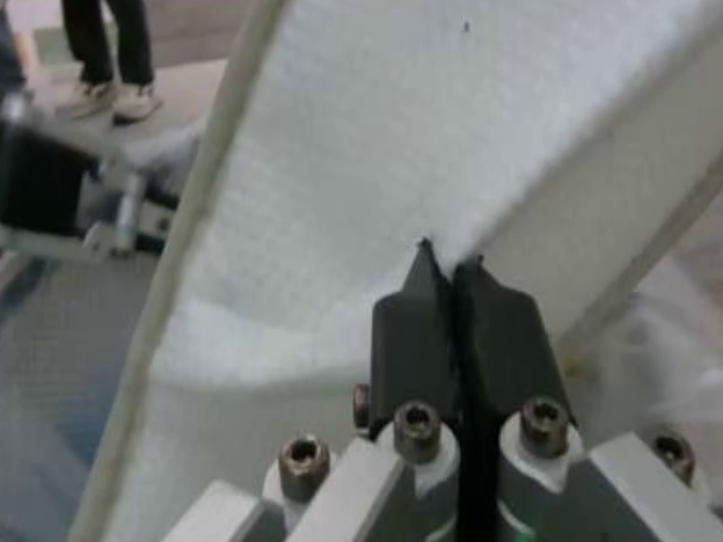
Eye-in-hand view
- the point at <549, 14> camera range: 138 millimeters
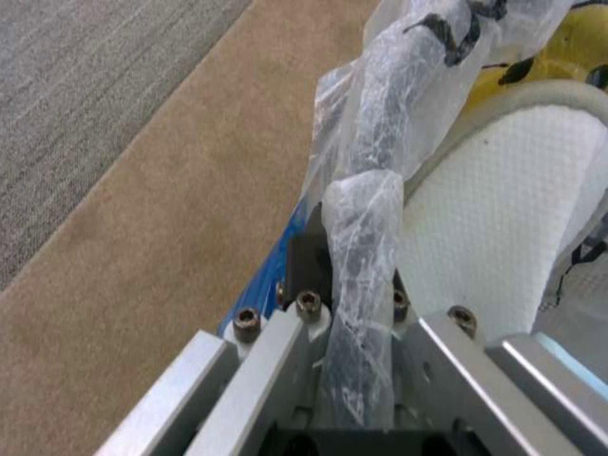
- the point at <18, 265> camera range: 400 millimeters
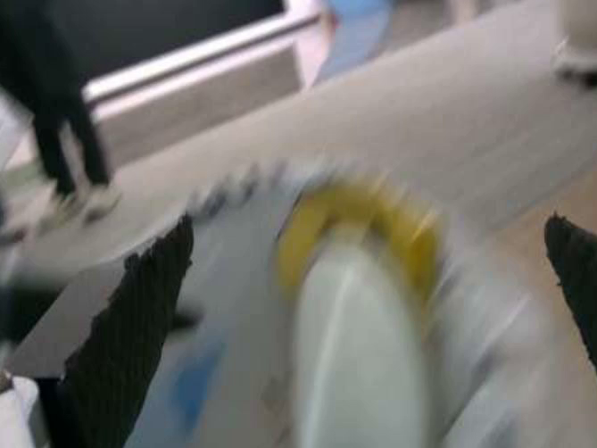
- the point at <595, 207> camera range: 846 millimeters
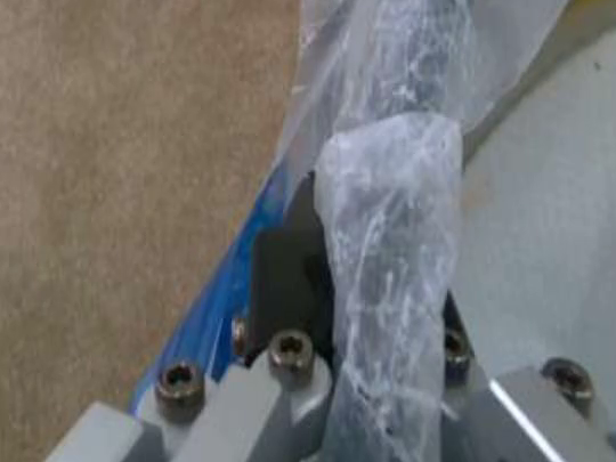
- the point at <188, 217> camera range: 506 millimeters
